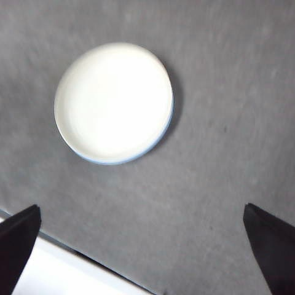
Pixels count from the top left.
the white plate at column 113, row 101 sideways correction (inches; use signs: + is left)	2
